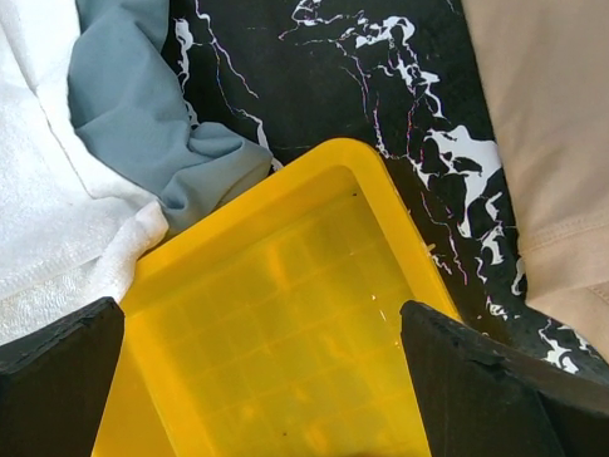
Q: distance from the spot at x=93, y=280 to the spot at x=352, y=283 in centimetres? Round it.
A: About 14 centimetres
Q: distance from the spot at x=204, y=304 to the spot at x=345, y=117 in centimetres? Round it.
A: About 15 centimetres
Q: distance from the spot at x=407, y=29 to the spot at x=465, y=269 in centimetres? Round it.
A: About 13 centimetres
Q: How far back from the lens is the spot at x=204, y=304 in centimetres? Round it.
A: About 32 centimetres
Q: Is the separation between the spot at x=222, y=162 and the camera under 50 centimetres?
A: Yes
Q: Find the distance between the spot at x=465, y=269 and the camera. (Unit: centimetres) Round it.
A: About 26 centimetres
